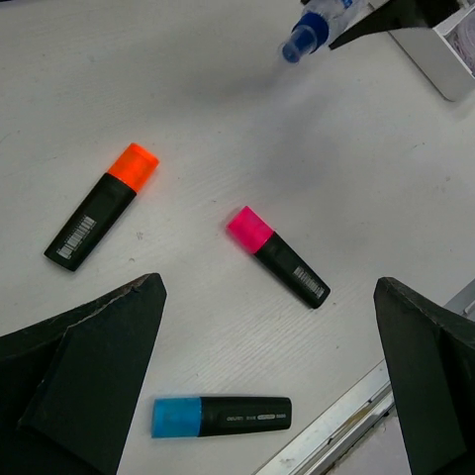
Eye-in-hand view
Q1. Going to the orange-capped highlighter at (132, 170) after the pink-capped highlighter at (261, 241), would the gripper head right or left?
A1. left

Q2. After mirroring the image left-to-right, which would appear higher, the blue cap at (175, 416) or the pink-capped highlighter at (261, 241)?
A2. the pink-capped highlighter

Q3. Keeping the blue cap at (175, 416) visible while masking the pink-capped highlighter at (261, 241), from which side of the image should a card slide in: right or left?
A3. right

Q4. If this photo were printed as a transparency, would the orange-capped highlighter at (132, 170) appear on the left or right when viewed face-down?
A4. right

